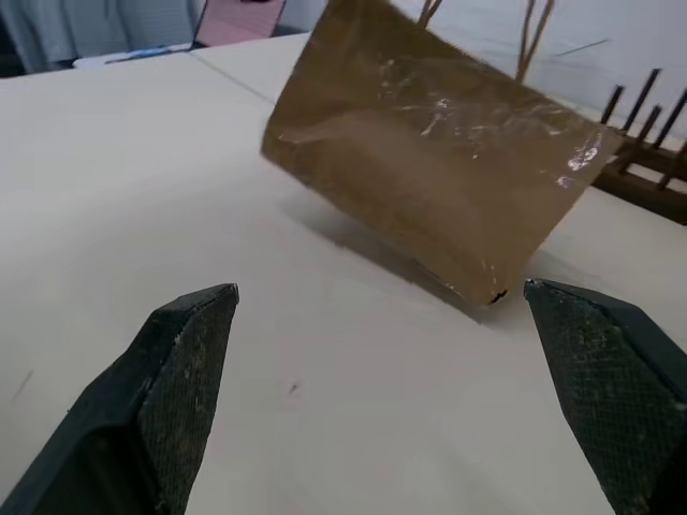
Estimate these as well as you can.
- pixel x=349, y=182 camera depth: 28.9 centimeters
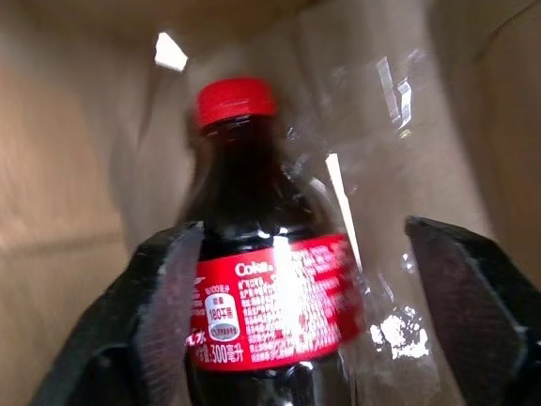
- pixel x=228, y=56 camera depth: 16.3 centimeters
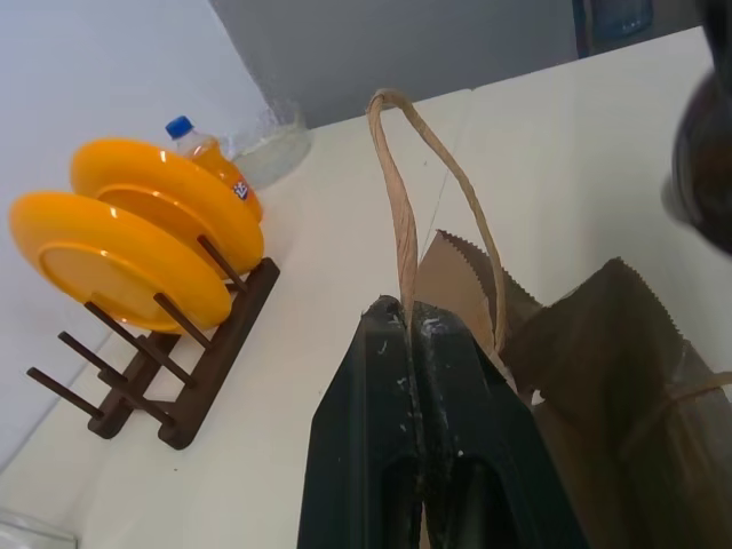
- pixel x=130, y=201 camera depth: 40.1 centimeters
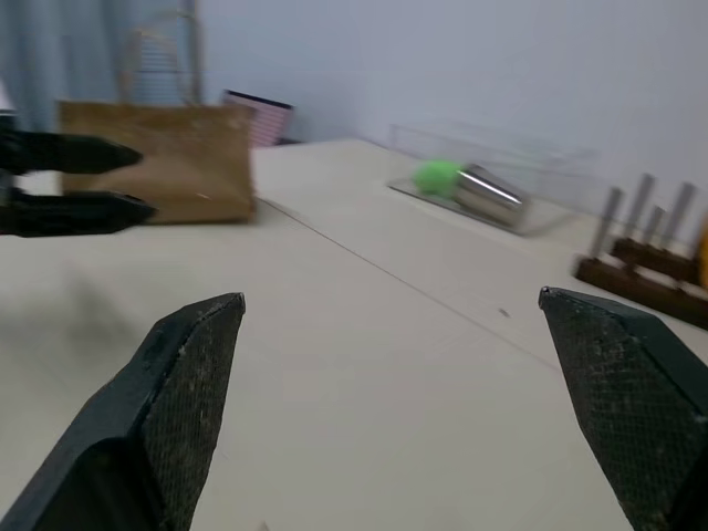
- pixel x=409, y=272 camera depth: 42.0 centimeters
